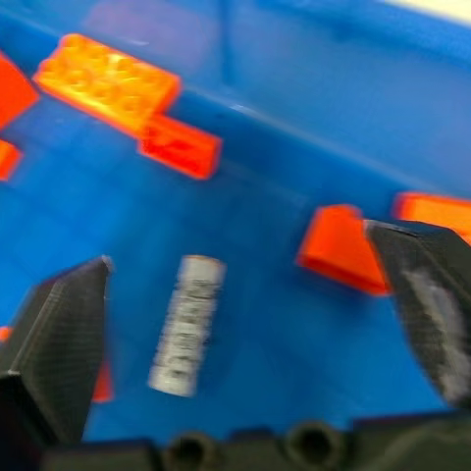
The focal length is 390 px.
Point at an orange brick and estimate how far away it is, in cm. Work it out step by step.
Position in the image: (94, 78)
Edges: (91, 114), (122, 53)
Apparent size = sqrt((122 - 91)^2 + (114 - 53)^2) = 68 px
Actual size ≈ 2.9 cm
Depth = focal length * actual size / apparent size = 390 * 2.9 / 68 = 16.6 cm
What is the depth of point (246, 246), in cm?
15.1
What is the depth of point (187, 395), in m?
0.135
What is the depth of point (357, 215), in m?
0.146
